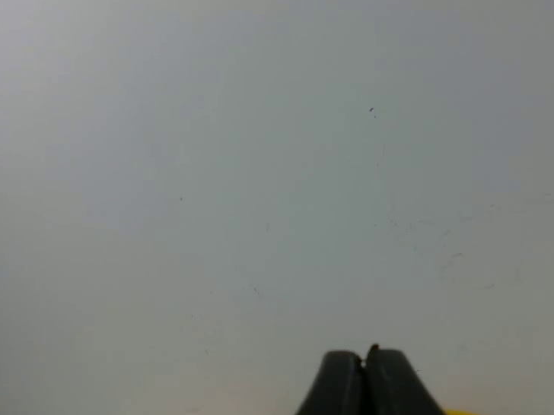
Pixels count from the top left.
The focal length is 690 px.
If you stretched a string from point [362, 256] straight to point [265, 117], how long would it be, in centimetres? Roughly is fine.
17
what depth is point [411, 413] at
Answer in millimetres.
90
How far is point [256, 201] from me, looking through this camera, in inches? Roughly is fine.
29
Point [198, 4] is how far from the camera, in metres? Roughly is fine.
0.69
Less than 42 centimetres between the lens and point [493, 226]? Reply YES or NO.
NO
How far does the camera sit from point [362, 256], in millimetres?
710
